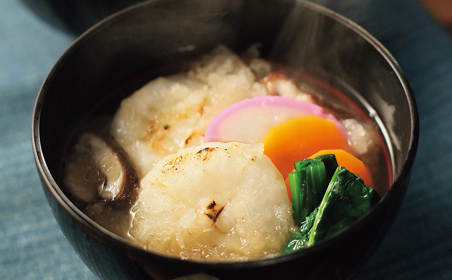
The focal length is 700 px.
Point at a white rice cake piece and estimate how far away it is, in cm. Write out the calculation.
Position in the image: (214, 204)
Edges: (134, 209), (287, 201)
Span in the image = sqrt((287 - 134)^2 + (209 - 201)^2) = 153 px
Real span ≈ 4.5 cm
Distance = focal length * real span / span in the image = 700 * 4.5 / 153 = 20.6 cm
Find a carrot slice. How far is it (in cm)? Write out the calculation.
Position in the image: (300, 140)
Edges: (263, 151), (337, 129)
Span in the image = sqrt((337 - 263)^2 + (151 - 129)^2) = 77 px
Real span ≈ 2.5 cm
Distance = focal length * real span / span in the image = 700 * 2.5 / 77 = 22.7 cm
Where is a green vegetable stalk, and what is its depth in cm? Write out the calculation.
Position in the image: (330, 201)
Edges: (284, 251), (348, 171)
Span in the image = sqrt((348 - 284)^2 + (251 - 171)^2) = 102 px
Real span ≈ 2.9 cm
Distance = focal length * real span / span in the image = 700 * 2.9 / 102 = 19.9 cm
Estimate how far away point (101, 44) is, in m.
0.25
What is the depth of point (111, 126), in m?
0.25
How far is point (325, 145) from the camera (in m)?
0.23
